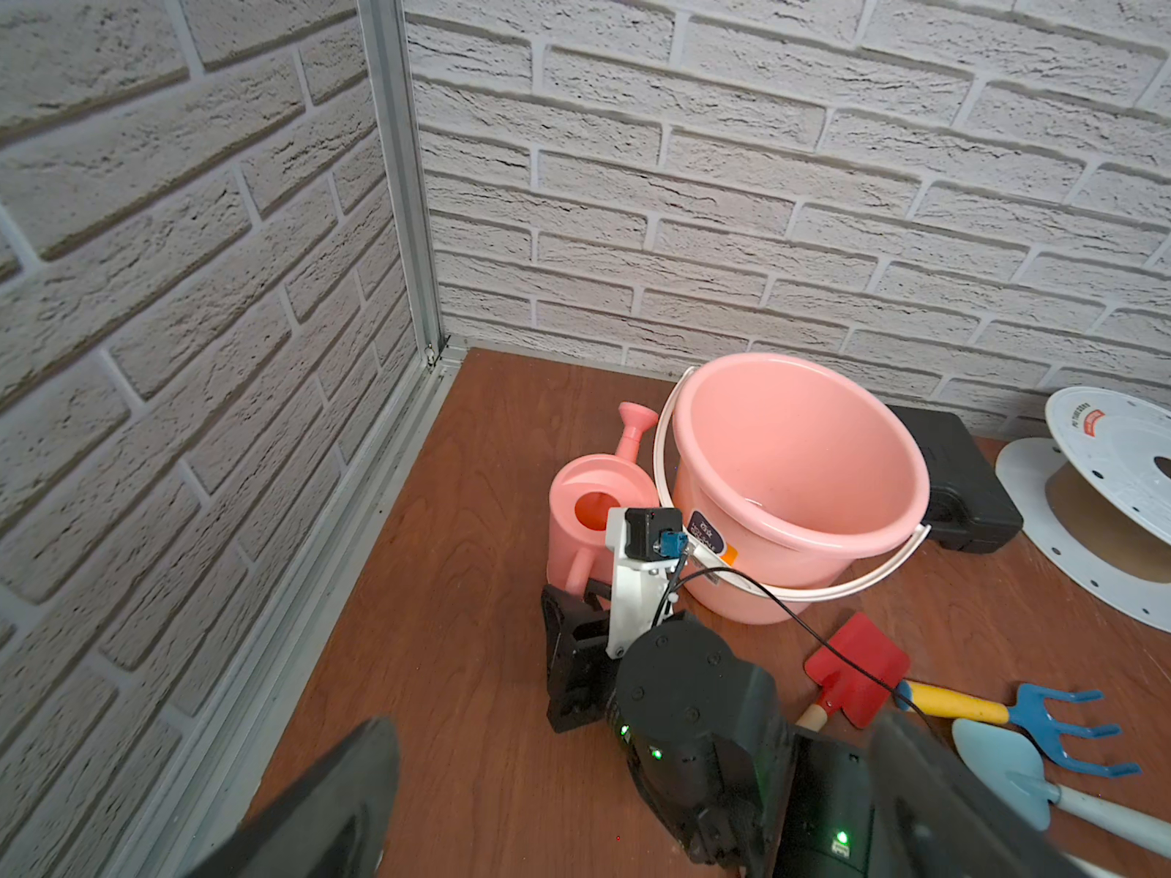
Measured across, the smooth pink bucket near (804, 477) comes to 0.20 metres.
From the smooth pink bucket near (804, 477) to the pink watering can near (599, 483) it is 0.23 metres.
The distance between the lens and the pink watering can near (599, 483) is 0.44 metres.
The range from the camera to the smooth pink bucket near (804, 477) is 0.53 metres.
